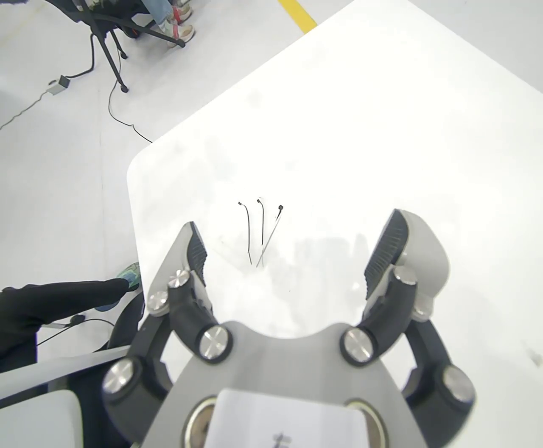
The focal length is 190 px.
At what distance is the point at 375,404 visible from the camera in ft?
0.158

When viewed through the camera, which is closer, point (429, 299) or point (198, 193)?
point (429, 299)

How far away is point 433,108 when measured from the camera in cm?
24.6

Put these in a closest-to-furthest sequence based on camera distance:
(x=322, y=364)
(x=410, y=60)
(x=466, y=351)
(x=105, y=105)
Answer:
(x=322, y=364) → (x=466, y=351) → (x=410, y=60) → (x=105, y=105)

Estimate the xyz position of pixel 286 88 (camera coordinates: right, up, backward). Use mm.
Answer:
(-2, 212, -329)

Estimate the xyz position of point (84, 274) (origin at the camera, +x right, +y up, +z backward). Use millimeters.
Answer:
(-1432, -459, -1331)

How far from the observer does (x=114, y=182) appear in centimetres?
151.9

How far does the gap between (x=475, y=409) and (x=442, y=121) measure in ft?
0.984

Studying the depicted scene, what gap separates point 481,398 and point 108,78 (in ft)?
10.118

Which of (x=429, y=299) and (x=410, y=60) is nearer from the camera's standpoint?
(x=429, y=299)

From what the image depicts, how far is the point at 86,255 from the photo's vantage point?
1383 millimetres

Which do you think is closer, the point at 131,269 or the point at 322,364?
the point at 322,364

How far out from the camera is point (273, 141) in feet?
1.009

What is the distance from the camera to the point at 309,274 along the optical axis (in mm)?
238

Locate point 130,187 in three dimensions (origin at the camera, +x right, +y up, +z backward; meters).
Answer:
(-0.316, 0.045, -0.380)

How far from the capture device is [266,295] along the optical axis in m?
0.248

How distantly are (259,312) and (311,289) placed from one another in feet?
0.245

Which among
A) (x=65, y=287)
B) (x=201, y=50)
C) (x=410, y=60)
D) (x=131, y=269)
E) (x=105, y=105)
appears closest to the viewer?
(x=410, y=60)

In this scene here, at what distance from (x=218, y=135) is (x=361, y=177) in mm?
263

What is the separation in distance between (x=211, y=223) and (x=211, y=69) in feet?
5.632

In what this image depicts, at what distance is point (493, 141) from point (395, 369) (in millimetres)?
271

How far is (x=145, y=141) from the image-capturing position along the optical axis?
1542 mm

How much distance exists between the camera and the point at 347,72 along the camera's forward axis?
30.1 cm
